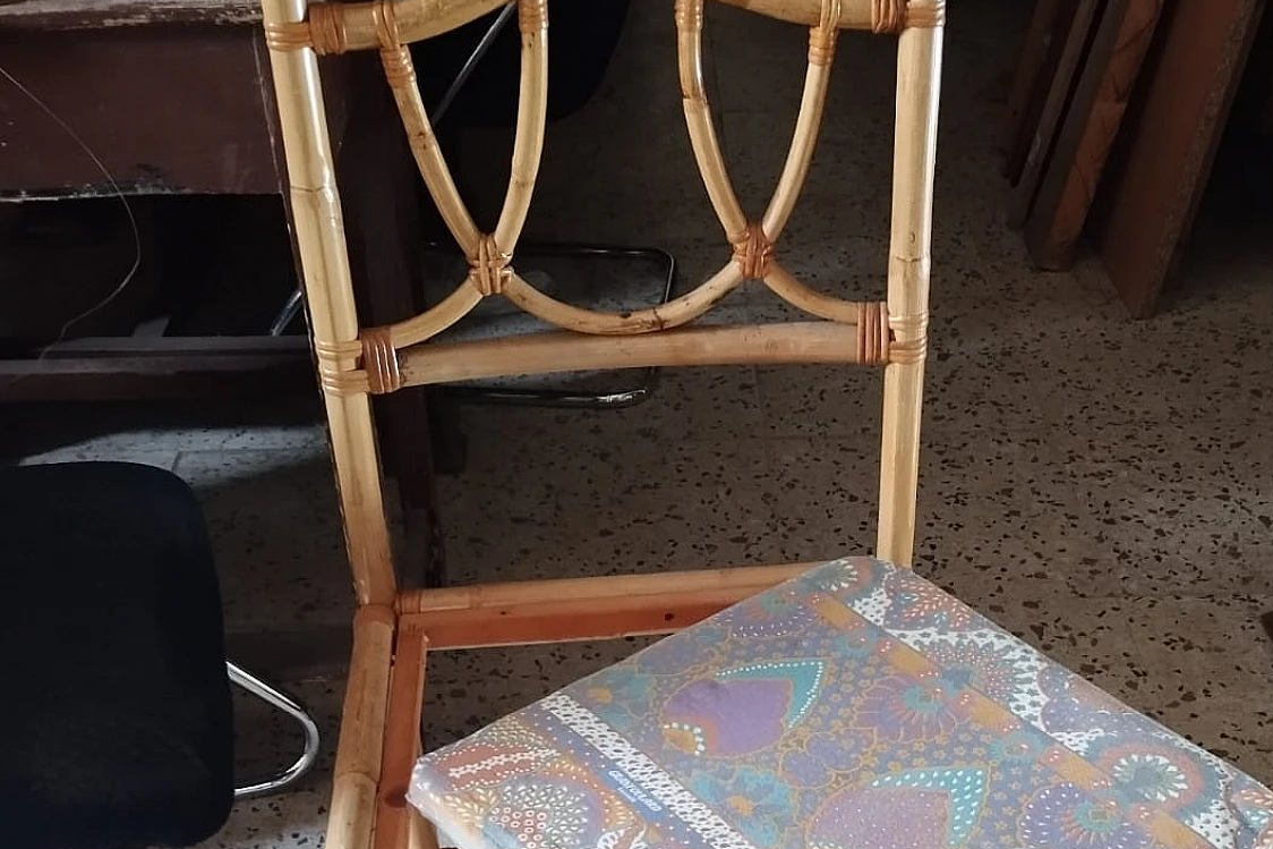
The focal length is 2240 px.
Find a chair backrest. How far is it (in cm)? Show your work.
Location: (496, 247)
Endpoints: (293, 223), (930, 177)
Apparent span = √((930 − 293)² + (223 − 177)²) = 639 px
Physical span ≈ 42.8 cm
Depth = focal length × physical span ÷ apparent span = 2240 × 42.8 ÷ 639 = 150.0 cm
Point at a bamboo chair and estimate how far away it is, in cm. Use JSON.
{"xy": [398, 622], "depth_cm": 160.4}
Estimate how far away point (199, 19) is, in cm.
166.9
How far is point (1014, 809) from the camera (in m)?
1.397
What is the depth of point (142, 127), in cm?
171.5
